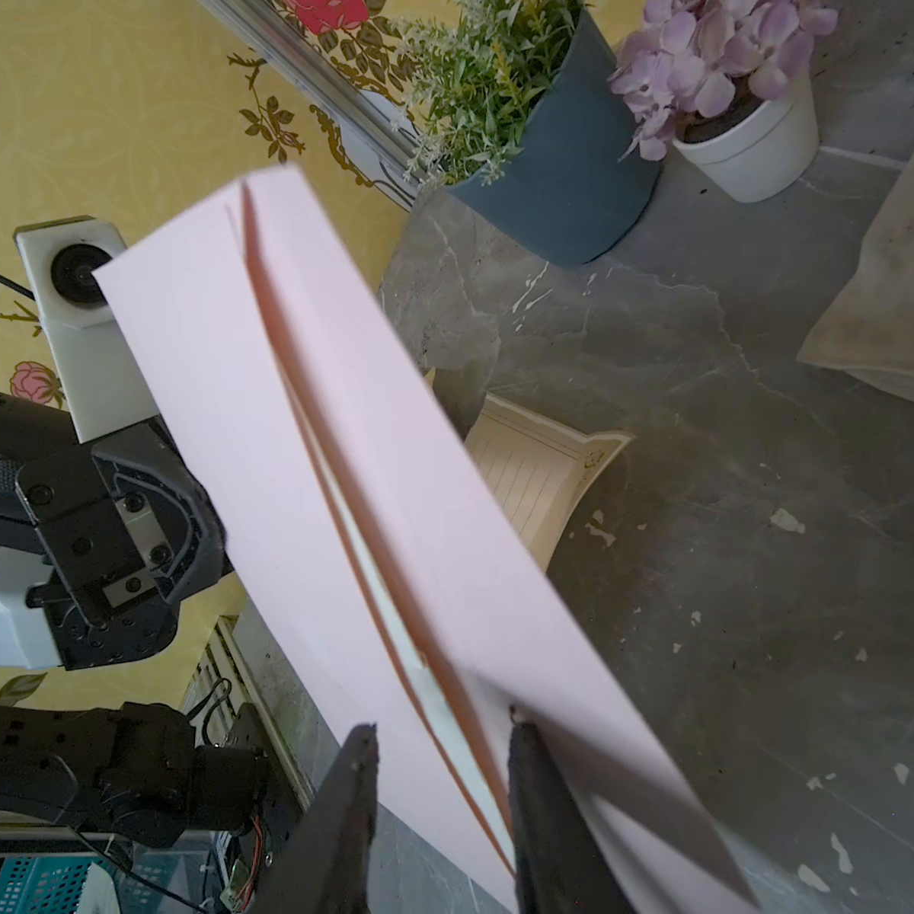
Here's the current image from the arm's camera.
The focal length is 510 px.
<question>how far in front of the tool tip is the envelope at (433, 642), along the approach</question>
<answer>1.2 cm</answer>
